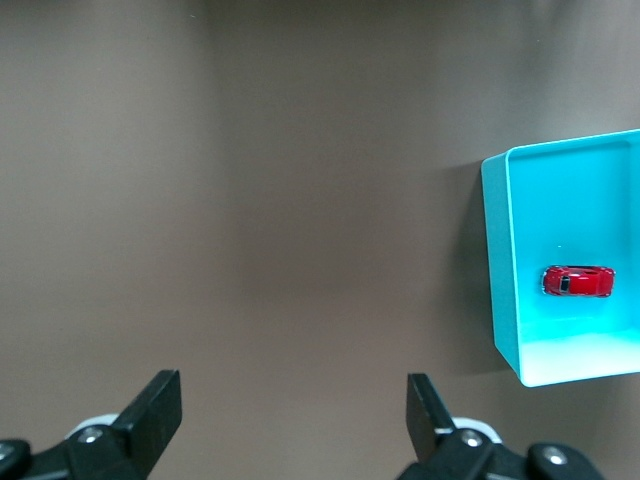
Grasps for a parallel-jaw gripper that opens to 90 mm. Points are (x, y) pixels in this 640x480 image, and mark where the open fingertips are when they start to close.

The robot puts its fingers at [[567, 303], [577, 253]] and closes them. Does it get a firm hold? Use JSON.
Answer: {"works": true}

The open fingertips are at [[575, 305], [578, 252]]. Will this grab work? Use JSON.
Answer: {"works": true}

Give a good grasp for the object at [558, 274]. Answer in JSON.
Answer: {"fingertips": [[574, 298], [578, 259]]}

